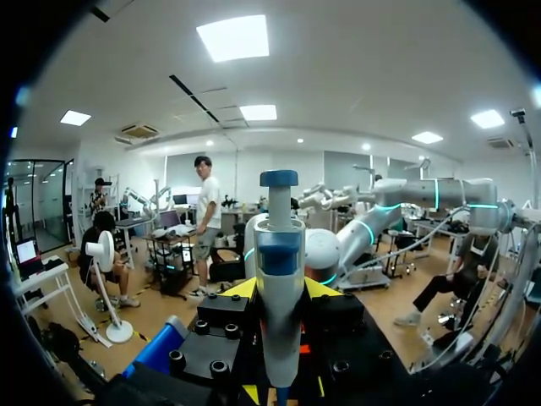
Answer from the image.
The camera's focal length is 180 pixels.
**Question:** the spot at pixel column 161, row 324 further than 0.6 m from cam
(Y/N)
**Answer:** Y

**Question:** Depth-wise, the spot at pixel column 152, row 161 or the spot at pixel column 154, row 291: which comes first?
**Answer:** The spot at pixel column 154, row 291

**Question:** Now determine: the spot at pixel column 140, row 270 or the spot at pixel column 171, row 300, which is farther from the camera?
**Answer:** The spot at pixel column 140, row 270

